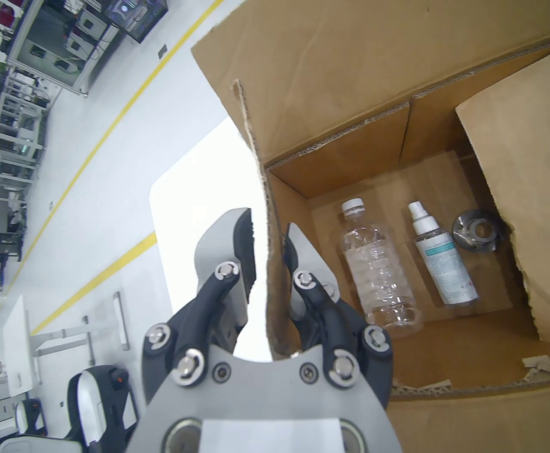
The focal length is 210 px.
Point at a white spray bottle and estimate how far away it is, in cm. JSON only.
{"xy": [441, 261], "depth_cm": 23.8}
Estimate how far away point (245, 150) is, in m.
0.447
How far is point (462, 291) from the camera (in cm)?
22.6
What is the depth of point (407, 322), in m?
0.241
